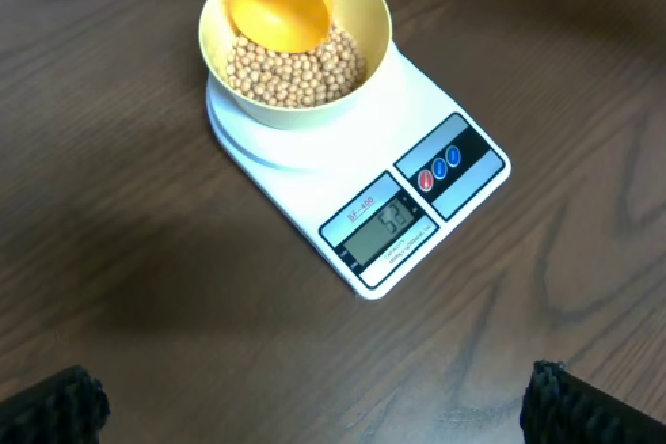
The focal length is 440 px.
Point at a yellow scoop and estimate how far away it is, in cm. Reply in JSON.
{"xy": [284, 21], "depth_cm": 29.0}
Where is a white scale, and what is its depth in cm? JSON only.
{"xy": [377, 178], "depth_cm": 30.9}
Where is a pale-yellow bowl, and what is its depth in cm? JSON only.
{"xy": [362, 16], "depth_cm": 29.5}
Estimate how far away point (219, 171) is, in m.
0.330
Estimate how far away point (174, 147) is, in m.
0.335
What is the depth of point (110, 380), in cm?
28.3
